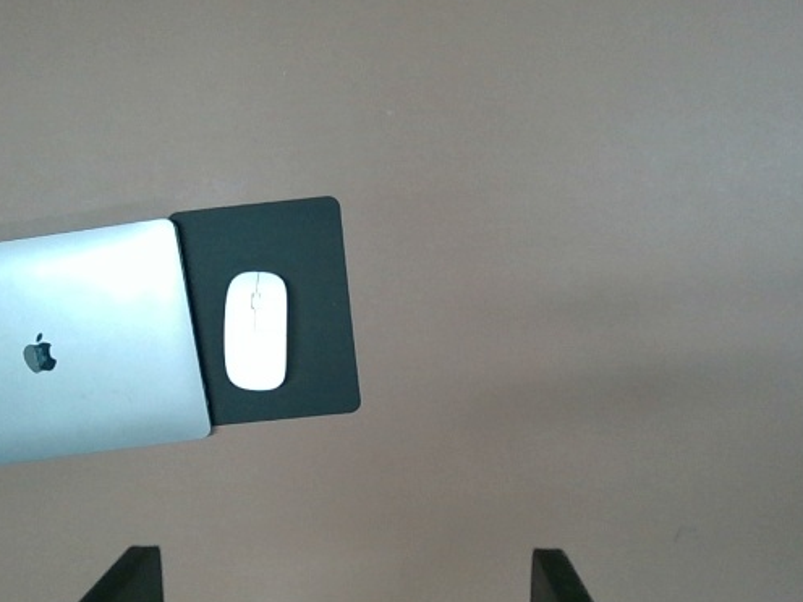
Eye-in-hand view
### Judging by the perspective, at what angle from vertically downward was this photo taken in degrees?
5°

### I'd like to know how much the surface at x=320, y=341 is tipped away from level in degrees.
1°

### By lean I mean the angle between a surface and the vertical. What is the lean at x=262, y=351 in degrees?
80°

